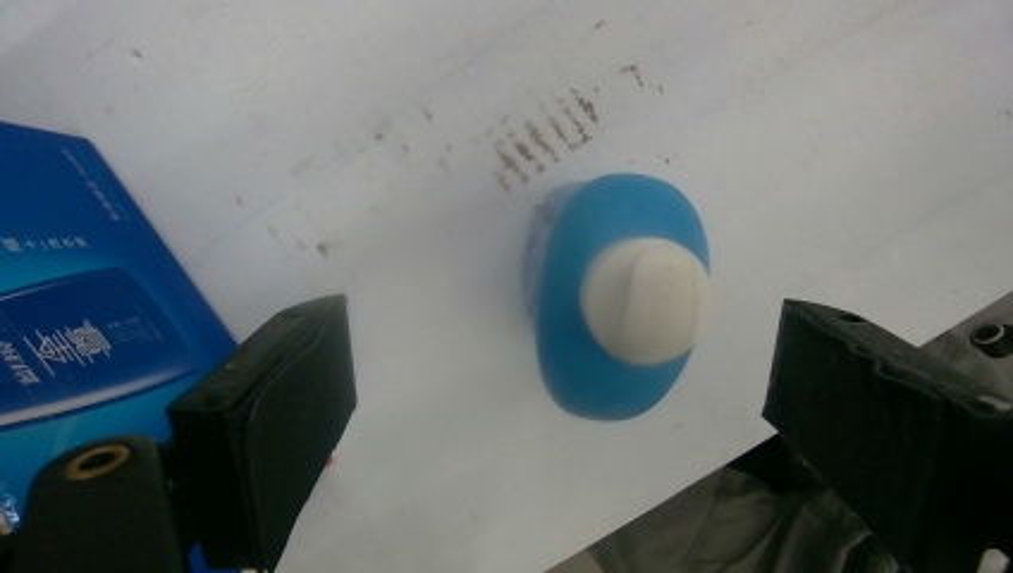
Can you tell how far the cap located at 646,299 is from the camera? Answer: 4.9 in.
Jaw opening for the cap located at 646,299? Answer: 1.2 in.
